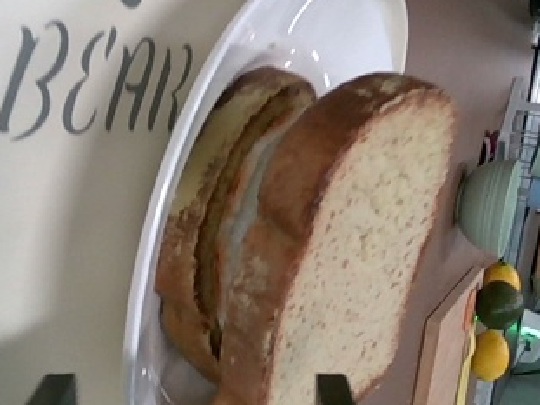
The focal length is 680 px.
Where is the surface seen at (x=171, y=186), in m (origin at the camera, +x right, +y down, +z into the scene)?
(-0.028, -0.005, 0.186)

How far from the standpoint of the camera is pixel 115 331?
218mm

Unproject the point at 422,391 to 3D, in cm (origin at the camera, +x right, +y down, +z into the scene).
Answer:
(17.2, 21.2, 78.5)

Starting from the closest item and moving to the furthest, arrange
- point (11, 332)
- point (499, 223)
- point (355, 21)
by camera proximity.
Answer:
point (11, 332)
point (355, 21)
point (499, 223)

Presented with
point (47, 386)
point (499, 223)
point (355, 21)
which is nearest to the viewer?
point (47, 386)

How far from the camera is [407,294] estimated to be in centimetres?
28.7

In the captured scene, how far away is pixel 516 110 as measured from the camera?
3.617 ft

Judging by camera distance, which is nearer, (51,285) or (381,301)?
(51,285)

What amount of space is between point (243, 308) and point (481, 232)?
2.121 feet

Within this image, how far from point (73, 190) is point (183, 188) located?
0.036 metres

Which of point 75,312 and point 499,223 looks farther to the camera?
point 499,223

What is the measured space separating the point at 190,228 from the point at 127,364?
0.047 metres

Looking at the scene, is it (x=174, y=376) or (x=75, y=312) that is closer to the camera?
(x=75, y=312)

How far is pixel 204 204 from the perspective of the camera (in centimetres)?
20.8

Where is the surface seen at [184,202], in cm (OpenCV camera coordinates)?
(-2.7, 0.0, 20.9)

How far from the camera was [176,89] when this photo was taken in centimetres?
22.1

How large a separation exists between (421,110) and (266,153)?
5.4cm

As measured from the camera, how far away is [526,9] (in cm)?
112.5

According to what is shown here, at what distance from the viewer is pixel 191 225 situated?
0.683ft

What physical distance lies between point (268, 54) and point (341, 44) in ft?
0.213

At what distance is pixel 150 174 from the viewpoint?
21.7cm

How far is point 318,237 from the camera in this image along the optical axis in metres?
0.199

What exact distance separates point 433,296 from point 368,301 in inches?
21.26
